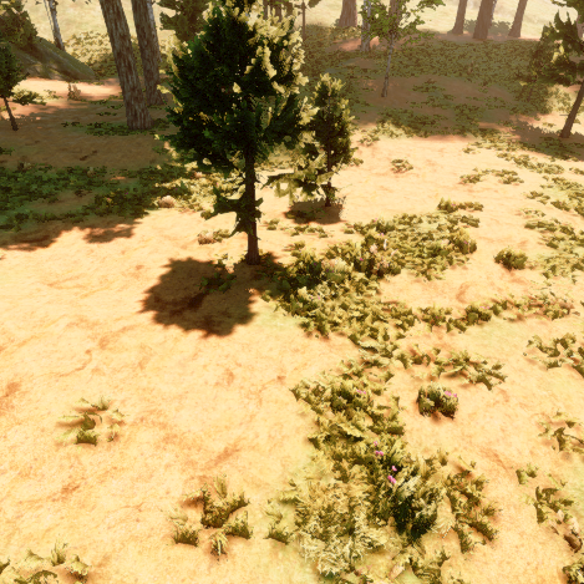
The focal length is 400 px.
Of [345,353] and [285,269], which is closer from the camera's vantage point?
[345,353]

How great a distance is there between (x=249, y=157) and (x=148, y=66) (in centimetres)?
1658

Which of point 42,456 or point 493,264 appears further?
point 493,264

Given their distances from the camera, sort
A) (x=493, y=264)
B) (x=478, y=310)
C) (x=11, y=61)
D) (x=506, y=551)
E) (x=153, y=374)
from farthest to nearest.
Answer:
1. (x=11, y=61)
2. (x=493, y=264)
3. (x=478, y=310)
4. (x=153, y=374)
5. (x=506, y=551)

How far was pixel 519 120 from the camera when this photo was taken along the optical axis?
21.0m

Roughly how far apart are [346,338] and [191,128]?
195 inches

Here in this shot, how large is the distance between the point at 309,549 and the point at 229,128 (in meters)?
6.18

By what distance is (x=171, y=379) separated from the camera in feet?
19.8

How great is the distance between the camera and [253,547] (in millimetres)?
4111

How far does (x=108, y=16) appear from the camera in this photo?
15.8 m

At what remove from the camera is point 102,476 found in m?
4.60

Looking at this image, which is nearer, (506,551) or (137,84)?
(506,551)

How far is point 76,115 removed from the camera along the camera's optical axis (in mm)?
19175

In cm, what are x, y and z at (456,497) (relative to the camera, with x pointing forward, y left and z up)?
(455, -194, -242)

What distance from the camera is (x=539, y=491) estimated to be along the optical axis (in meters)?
4.71

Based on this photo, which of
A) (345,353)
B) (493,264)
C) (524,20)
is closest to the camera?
(345,353)

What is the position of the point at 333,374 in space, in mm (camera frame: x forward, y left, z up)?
(6315, -670, -1318)

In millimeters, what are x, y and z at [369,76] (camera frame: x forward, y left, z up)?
(23852, -4666, 12835)

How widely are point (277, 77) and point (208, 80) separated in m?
1.83

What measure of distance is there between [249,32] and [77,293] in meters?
5.77

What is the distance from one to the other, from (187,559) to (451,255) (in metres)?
8.29

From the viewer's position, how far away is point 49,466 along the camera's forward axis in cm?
463

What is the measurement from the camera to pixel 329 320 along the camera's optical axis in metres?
7.29
